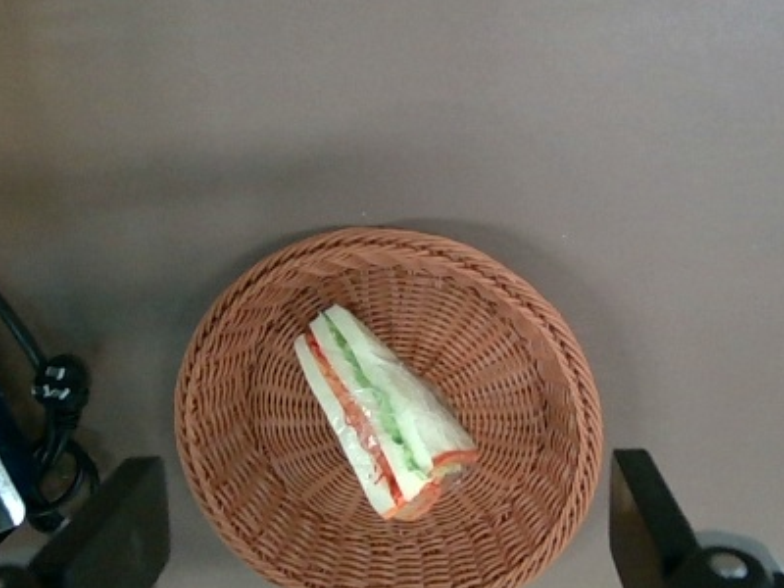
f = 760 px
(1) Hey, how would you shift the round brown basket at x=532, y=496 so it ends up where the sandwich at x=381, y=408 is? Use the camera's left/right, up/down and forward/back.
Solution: 99 millimetres to the left; 87 millimetres up; 83 millimetres back
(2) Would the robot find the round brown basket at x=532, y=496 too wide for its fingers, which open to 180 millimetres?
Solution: yes
